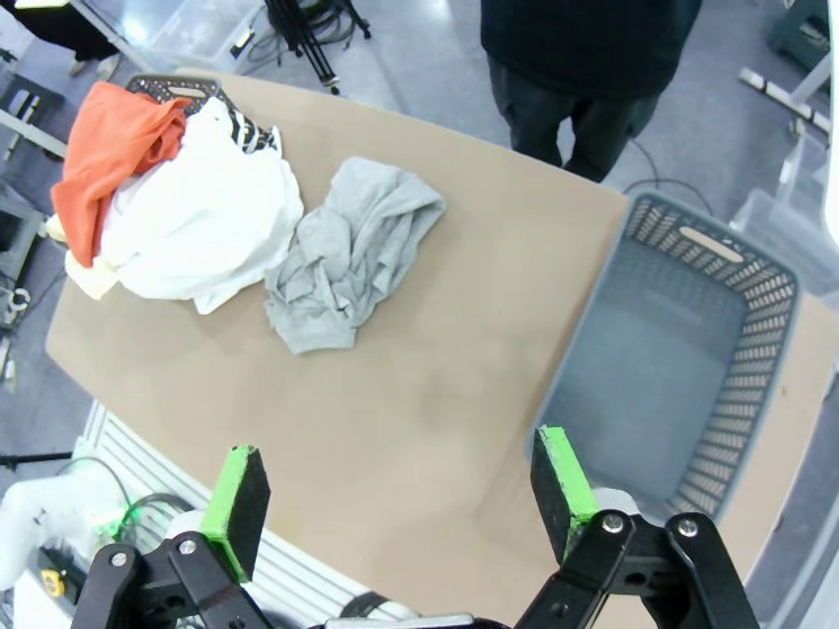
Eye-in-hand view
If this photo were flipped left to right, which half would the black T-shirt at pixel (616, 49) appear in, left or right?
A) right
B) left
B
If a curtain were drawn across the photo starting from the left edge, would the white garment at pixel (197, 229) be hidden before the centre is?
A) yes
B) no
A
